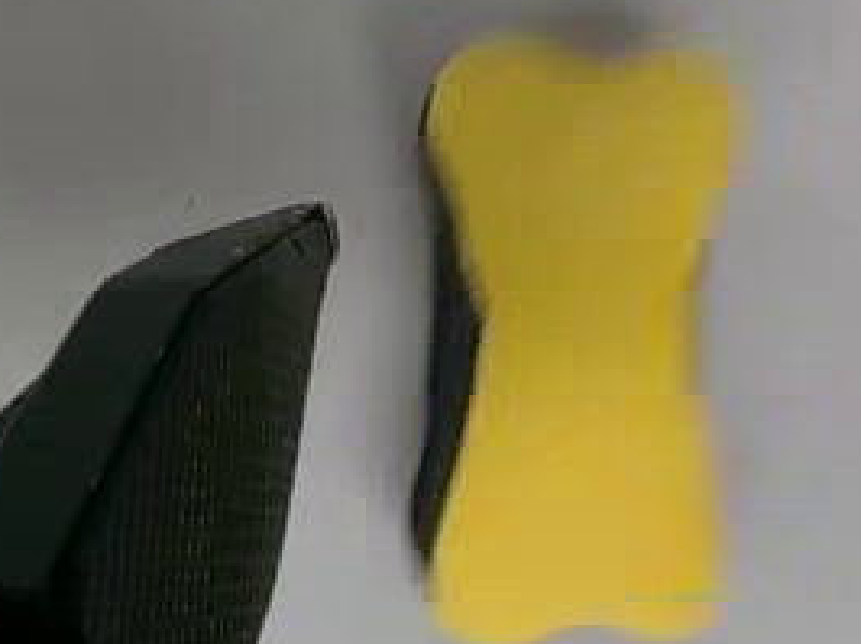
What's the overall length of the eraser @ <568, 334>? Reply in plain English. Answer: Approximately 2.9 inches.
Across, is the eraser @ <568, 334> bigger than 0.62 inches? Answer: Yes
